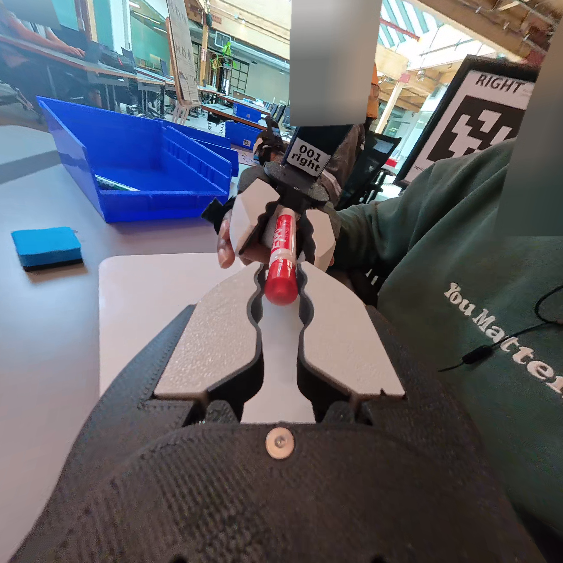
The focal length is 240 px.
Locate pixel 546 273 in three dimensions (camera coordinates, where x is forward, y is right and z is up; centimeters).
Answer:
(19.0, 21.3, 0.6)

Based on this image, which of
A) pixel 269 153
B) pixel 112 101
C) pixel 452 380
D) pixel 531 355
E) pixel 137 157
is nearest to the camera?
pixel 531 355

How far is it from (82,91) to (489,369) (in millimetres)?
4183

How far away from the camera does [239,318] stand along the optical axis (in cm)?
8.8

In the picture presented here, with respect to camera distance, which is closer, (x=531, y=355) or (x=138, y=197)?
(x=531, y=355)

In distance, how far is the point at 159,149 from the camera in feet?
1.857

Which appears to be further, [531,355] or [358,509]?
[531,355]

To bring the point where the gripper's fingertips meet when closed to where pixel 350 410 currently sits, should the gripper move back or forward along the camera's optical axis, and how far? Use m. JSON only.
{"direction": "back", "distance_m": 0.085}

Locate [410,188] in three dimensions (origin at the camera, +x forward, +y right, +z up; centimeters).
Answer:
(38.3, 20.9, 15.0)

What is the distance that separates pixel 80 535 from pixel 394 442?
0.058m

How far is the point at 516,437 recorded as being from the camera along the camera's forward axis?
17.3 cm

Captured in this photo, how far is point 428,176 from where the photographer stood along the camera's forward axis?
357mm

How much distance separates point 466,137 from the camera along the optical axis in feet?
1.985

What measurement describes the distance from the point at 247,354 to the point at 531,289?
248 millimetres

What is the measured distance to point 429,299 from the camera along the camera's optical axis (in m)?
0.267

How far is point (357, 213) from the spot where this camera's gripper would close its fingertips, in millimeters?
354

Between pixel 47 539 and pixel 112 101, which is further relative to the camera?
pixel 112 101

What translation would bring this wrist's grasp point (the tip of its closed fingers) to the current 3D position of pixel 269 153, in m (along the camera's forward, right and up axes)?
(0.682, -0.043, 0.439)

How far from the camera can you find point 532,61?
12.785ft

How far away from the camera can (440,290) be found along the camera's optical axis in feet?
0.852

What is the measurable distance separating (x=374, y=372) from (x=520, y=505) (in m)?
0.212

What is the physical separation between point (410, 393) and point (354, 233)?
0.383 metres

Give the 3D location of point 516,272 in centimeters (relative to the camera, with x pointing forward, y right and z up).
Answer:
(20.8, 20.7, 0.8)

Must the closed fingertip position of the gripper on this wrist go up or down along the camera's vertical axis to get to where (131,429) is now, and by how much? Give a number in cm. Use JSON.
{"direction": "down", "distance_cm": 4.4}

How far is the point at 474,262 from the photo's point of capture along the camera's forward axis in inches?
9.49

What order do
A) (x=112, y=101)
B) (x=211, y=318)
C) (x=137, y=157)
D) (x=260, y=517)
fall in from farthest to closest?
(x=112, y=101)
(x=137, y=157)
(x=211, y=318)
(x=260, y=517)

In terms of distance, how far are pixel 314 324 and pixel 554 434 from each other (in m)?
0.207
